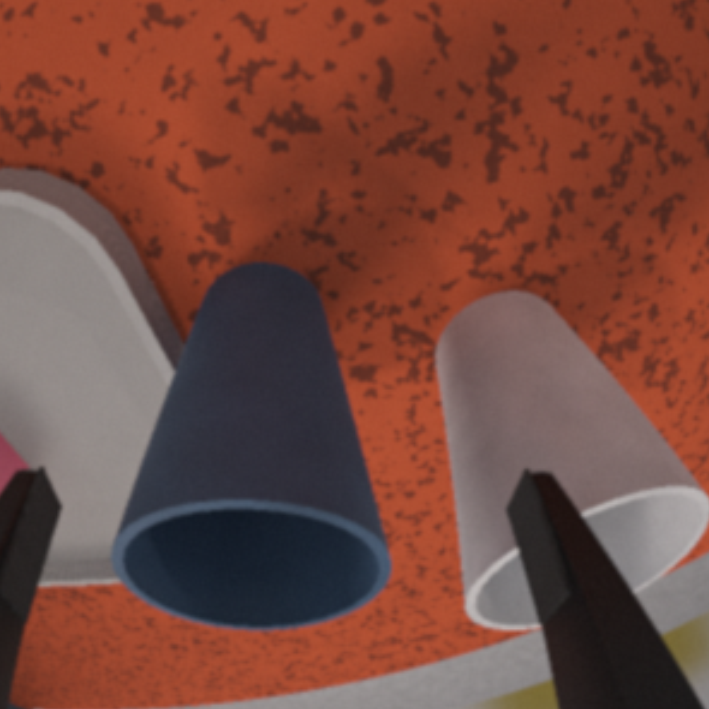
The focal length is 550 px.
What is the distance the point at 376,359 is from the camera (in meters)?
0.23

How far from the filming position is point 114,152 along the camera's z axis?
16.3 cm

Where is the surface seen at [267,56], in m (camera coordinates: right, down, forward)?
(-0.025, -0.092, 0.150)

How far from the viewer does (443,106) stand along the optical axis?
0.17 metres

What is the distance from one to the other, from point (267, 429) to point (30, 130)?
0.13m

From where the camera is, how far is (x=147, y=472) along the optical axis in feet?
0.39

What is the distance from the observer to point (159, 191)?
174 mm

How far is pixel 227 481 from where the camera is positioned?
0.11 metres

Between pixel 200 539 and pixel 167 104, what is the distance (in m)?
0.14

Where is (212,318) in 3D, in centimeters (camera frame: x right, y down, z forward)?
(-4.5, -1.1, 16.9)

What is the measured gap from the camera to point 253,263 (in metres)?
0.20

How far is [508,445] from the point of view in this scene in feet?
0.52
